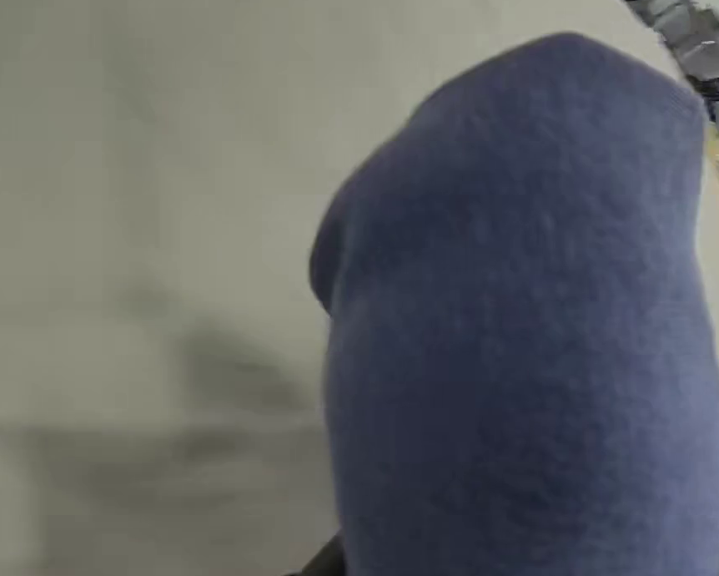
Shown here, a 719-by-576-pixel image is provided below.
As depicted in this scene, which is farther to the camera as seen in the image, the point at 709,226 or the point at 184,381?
the point at 709,226

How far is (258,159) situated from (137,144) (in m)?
0.06

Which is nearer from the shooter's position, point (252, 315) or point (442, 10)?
point (252, 315)

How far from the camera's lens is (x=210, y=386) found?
0.17 metres

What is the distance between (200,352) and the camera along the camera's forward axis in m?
0.17

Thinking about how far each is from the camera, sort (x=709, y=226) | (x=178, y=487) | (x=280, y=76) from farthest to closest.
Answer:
1. (x=709, y=226)
2. (x=280, y=76)
3. (x=178, y=487)

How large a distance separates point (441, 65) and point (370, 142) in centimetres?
11.9

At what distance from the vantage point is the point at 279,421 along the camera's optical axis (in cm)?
17.3

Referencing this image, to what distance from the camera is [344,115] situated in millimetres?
250

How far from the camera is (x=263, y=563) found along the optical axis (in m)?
0.15

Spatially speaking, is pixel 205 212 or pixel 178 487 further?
pixel 205 212

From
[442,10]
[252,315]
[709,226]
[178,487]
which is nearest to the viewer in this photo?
[178,487]

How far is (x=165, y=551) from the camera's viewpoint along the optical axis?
135 millimetres

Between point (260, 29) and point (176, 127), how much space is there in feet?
0.28

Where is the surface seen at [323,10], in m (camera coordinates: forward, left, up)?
(0.269, 0.034, 0.170)

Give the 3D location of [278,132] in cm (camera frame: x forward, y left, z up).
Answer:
(22.2, 4.2, 7.2)

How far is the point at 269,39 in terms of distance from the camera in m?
0.24

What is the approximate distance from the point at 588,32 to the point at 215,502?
0.76m

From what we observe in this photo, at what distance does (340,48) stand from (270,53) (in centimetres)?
5.2

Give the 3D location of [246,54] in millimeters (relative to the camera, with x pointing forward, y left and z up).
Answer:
(225, 65, 115)

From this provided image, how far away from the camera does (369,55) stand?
279 mm

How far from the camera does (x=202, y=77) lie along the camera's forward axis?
206 millimetres

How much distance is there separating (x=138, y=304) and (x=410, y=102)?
0.20 meters
